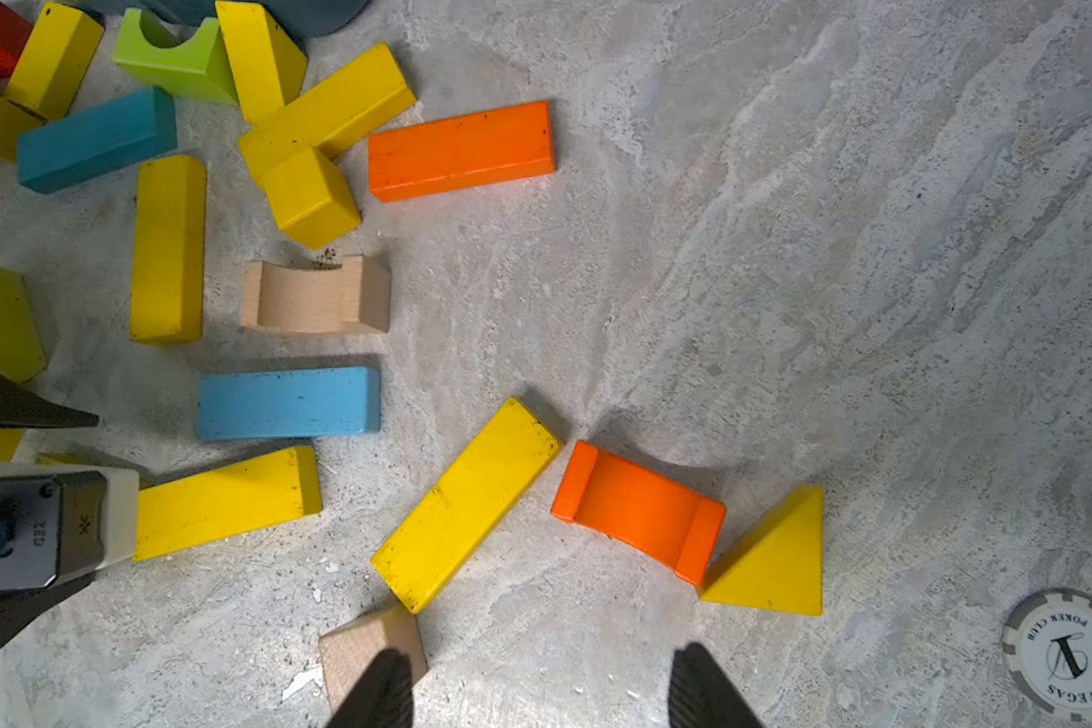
Which item takes up more length in the real world, the long yellow block at (510, 450) or the orange block at (617, 496)?

long yellow block

For my lab report, what is the width of the orange block at (617, 496) (inches)?

1.1

What width must the gripper clear to close on the long yellow block at (510, 450) (inches)?

1.2

The yellow bar at (171, 200): how wide (inches)?

1.4

